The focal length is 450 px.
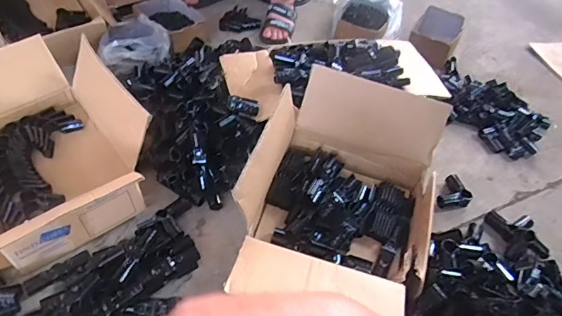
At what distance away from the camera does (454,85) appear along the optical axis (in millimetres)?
1384

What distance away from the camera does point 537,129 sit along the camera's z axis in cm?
129.1

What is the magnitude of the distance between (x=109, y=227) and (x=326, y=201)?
47.0 centimetres

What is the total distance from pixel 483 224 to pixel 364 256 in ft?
1.123

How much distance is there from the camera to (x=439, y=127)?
96.1 cm

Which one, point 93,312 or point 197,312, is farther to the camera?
point 93,312

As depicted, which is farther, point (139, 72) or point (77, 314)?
point (139, 72)

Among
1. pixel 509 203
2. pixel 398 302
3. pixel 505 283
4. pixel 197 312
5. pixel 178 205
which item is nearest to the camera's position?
pixel 197 312

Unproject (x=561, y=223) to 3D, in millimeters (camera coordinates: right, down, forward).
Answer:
(676, 159, 1106)

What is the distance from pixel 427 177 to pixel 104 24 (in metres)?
0.993

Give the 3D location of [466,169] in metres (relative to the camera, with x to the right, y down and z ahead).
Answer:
(0.460, 0.029, 1.136)

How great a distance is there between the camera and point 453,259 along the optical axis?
3.050ft

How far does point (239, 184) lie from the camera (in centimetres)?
75.9

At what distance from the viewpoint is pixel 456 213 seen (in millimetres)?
1087

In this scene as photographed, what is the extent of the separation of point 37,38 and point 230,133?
0.499 metres

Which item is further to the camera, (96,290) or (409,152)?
(409,152)

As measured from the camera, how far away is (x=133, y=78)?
1213 millimetres

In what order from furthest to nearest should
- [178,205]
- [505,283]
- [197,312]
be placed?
[178,205], [505,283], [197,312]

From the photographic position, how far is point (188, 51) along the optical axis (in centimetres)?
127.5

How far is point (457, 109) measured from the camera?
1.318m

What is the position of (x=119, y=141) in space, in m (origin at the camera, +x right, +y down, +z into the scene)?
(-0.321, -0.034, 0.887)

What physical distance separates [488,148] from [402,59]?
0.337 meters

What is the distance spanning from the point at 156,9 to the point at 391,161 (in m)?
0.977
